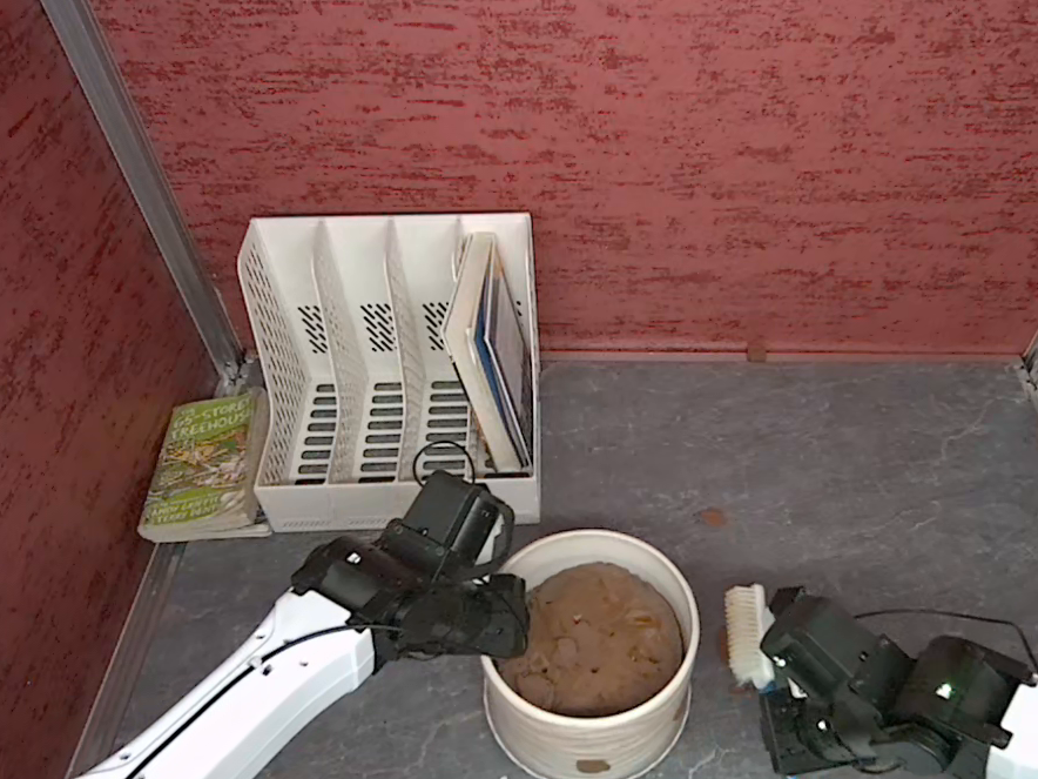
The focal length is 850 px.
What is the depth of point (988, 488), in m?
1.099
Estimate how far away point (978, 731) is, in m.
0.515
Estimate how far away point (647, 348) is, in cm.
127.2
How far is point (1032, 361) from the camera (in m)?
1.258
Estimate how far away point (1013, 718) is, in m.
0.517
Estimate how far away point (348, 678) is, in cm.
53.3
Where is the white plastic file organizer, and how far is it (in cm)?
(357, 398), 117.6 cm
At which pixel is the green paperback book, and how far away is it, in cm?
(206, 484), 103.7 cm
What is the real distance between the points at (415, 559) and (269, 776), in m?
0.402
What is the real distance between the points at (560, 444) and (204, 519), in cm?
44.6
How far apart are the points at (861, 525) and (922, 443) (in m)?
0.174
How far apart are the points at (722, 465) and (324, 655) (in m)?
0.694
